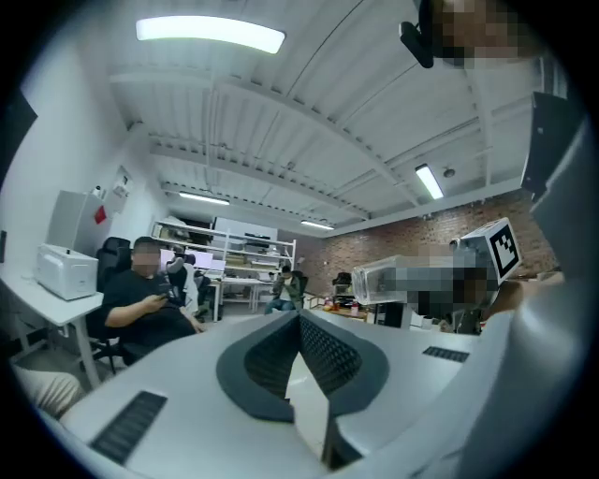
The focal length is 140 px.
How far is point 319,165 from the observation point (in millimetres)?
3241

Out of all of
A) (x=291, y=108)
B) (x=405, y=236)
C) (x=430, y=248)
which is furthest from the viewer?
(x=405, y=236)

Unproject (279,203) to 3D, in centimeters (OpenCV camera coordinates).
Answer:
(-88.3, -126.0, 555.8)

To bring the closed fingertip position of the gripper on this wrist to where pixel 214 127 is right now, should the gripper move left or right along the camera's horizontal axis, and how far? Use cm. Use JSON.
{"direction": "left", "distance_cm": 172.1}

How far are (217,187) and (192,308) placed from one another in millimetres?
3927

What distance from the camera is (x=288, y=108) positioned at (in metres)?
1.64

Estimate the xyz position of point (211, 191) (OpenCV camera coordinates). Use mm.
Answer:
(-3358, -1634, 4663)

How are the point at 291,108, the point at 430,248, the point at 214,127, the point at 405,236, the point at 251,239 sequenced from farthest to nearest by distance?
the point at 251,239, the point at 405,236, the point at 430,248, the point at 214,127, the point at 291,108

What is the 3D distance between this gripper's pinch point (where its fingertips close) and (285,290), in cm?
358.3

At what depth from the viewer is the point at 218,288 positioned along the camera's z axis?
125.66 inches

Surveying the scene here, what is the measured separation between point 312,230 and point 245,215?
139.86 inches

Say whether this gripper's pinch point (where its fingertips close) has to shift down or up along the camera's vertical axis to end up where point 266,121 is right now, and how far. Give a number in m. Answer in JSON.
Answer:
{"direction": "up", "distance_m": 2.107}

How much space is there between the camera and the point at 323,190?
4.41 metres

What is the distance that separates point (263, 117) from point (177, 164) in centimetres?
305.1

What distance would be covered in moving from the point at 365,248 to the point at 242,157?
5484mm

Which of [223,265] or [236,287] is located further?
[236,287]

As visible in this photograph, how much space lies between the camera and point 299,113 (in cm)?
172.5

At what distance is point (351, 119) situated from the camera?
1.93 meters

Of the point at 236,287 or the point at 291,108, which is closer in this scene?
the point at 291,108

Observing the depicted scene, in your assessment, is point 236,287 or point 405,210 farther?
point 236,287

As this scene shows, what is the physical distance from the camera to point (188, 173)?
3.51 meters

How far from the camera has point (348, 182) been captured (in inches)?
151.53

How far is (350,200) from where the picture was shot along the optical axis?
192.74 inches

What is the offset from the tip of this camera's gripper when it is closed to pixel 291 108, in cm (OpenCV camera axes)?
(-15.1, -189.8, 154.4)

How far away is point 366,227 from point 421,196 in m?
2.46

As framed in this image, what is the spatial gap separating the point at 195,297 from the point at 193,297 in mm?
40

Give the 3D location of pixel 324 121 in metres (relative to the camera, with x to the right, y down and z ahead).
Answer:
(0.379, -1.878, 1.941)
